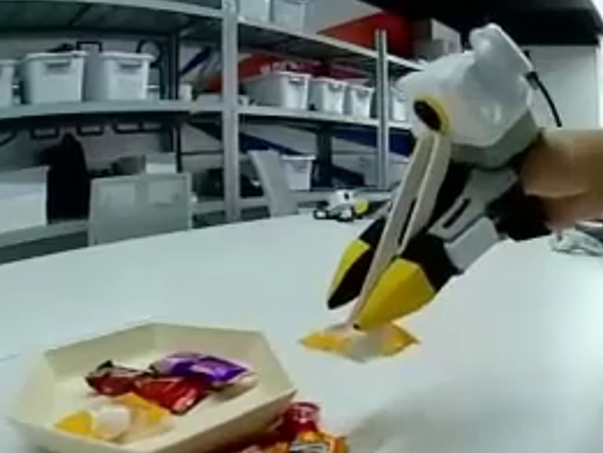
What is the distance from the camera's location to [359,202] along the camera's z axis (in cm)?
146.7

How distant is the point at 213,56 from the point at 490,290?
119.00 inches

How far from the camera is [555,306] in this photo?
1.947 ft

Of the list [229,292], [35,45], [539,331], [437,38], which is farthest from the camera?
[437,38]

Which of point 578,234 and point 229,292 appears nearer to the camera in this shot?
point 229,292

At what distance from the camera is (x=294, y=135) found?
148.72 inches

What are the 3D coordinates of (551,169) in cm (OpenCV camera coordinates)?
(16.1, -4.2, 28.9)

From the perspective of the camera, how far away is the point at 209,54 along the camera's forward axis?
10.735ft

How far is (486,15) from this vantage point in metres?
4.752

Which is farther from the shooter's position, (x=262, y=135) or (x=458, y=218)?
(x=262, y=135)

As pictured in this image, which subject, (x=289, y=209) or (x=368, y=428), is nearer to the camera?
(x=368, y=428)

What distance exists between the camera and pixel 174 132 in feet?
10.176

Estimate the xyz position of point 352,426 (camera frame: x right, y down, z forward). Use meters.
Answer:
(0.036, 0.137, 0.316)

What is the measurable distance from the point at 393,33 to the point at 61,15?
330.5 centimetres

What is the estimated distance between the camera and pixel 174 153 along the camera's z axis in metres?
3.018

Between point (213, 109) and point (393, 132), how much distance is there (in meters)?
2.021

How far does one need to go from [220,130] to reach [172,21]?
84.1 centimetres

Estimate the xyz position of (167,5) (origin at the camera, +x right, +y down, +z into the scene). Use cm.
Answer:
(-71.0, -123.4, 242.7)

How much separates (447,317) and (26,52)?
2.654 metres

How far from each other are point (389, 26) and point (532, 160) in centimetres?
474.1

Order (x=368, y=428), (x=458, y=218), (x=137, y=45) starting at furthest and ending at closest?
(x=137, y=45)
(x=368, y=428)
(x=458, y=218)

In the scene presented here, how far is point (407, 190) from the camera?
31.7 centimetres

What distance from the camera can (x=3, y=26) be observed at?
210.6 centimetres
